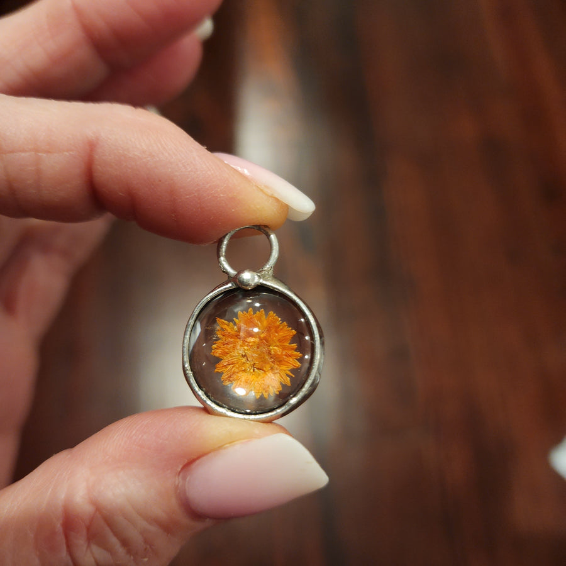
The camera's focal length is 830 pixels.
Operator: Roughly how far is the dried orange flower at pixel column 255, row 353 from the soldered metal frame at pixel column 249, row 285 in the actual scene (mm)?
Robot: 9 millimeters
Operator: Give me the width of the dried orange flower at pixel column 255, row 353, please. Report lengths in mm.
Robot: 11 millimeters
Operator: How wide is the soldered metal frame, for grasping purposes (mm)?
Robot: 18 millimeters
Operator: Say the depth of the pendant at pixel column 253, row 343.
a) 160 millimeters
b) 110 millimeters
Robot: b)
